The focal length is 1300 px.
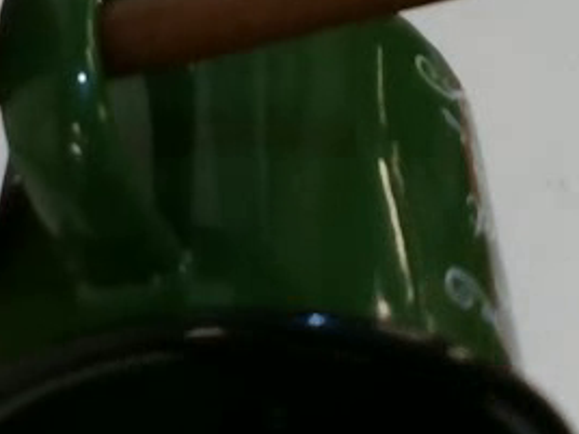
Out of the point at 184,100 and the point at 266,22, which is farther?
the point at 184,100

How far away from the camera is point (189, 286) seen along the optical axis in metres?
0.155

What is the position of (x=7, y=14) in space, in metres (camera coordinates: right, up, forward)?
(-0.034, 0.024, 0.156)

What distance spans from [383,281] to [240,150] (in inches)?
1.00

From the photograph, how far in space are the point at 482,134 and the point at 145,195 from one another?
38.9cm

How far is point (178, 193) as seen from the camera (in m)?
0.162

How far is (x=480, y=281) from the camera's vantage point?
174mm

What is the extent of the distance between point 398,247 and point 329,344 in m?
0.018

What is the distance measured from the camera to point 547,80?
0.553m

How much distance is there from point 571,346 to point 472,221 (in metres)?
0.314

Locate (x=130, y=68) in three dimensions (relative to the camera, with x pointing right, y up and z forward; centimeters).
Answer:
(-1.9, 1.8, 15.4)

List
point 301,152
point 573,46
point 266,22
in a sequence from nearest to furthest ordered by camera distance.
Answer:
point 266,22 → point 301,152 → point 573,46

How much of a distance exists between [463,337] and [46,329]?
5.0 cm

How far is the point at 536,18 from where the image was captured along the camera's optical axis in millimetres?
574

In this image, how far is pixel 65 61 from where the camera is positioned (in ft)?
0.481

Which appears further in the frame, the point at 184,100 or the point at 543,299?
the point at 543,299

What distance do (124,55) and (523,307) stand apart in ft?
1.164

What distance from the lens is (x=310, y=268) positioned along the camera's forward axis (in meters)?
0.157

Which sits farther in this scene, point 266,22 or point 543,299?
point 543,299

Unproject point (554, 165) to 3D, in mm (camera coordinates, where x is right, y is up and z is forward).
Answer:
(107, 21, 528)

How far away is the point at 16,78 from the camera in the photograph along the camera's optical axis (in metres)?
0.150

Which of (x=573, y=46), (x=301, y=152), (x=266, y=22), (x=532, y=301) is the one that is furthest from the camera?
(x=573, y=46)

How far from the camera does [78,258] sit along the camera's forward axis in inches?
6.12
